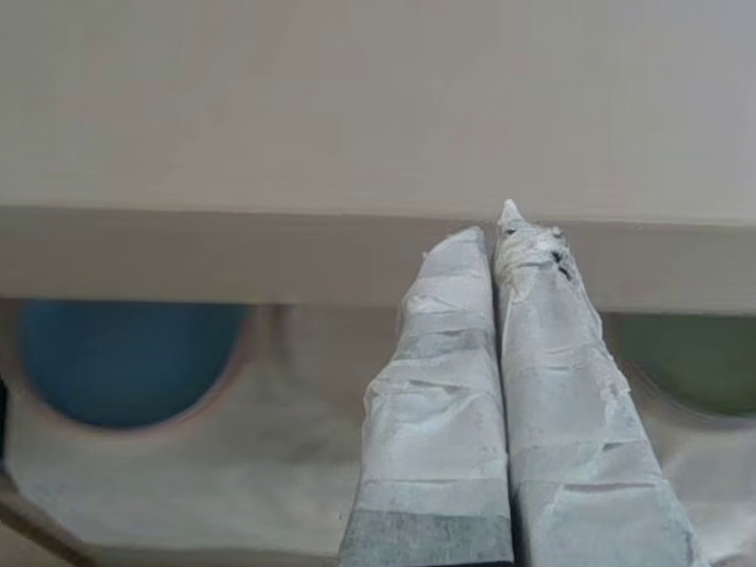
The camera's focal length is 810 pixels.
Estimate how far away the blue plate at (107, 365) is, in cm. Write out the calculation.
Actual span ~ 17.6 cm
Edge pixels: (22, 363), (226, 368)
Apparent span = sqrt((226 - 22)**2 + (368 - 363)**2) = 204 px
Depth = focal length * actual span / apparent span = 810 * 17.6 / 204 = 69.9 cm
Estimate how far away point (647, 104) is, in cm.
35.4
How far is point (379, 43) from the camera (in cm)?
36.1
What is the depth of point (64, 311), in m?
0.73
